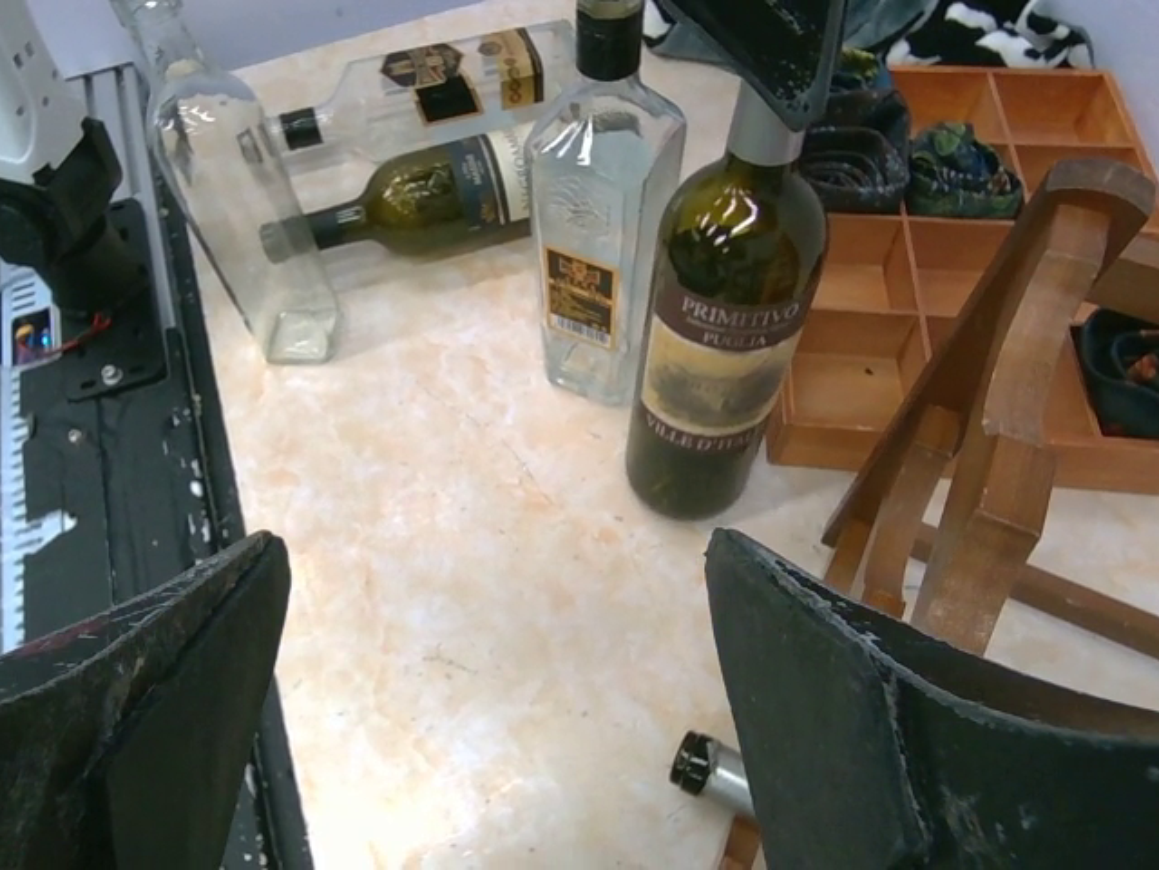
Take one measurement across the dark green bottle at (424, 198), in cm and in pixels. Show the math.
Physical size ≈ 7.1 cm
Edge pixels: (414, 153), (436, 252)
Size in pixels = √((436 − 414)² + (252 − 153)²) = 101 px
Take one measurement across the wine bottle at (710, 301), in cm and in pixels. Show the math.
Physical size ≈ 6.7 cm
Edge pixels: (653, 282), (798, 330)
Size in pixels = √((798 − 653)² + (330 − 282)²) = 153 px
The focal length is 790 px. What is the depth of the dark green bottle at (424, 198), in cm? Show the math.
Distance from the camera = focal length × physical size / size in pixels = 790 × 7.1 / 101 = 55.5 cm
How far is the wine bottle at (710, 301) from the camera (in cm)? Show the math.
Distance from the camera = focal length × physical size / size in pixels = 790 × 6.7 / 153 = 34.6 cm
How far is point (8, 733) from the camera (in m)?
0.066
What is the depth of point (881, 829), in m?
0.080
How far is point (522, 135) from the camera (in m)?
0.565
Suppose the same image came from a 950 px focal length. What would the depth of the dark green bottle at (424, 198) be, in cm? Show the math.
Distance from the camera = focal length × physical size / size in pixels = 950 × 7.1 / 101 = 66.8 cm
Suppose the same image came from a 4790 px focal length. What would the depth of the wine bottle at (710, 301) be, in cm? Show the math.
Distance from the camera = focal length × physical size / size in pixels = 4790 × 6.7 / 153 = 209.8 cm
